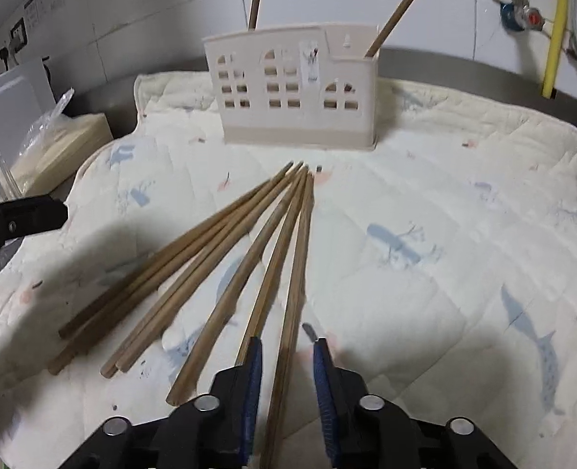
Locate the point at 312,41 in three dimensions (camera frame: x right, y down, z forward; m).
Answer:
(0.024, -0.192, 0.254)

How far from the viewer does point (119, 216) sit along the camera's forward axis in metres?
0.272

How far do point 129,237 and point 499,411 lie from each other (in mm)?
297

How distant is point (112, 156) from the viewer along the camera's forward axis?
0.385 m

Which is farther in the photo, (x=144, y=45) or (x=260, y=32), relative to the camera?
(x=144, y=45)

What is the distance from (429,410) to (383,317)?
60 mm

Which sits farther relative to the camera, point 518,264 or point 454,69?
point 454,69

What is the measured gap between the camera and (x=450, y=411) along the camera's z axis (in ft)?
0.362

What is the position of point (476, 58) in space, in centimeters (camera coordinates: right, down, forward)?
(26.3, -26.0, 31.3)

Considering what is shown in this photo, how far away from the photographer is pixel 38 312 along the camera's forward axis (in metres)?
0.182

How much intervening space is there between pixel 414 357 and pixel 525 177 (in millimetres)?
294

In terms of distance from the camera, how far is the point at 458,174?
279mm

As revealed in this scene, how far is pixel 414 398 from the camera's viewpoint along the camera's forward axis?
119 millimetres

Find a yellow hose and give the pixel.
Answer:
[557,17]

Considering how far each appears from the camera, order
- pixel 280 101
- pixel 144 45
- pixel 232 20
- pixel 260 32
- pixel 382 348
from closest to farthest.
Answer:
pixel 382 348
pixel 260 32
pixel 280 101
pixel 232 20
pixel 144 45

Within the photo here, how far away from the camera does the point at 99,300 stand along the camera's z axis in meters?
0.185

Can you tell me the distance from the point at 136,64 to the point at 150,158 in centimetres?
26.2

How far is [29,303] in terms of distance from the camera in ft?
0.621
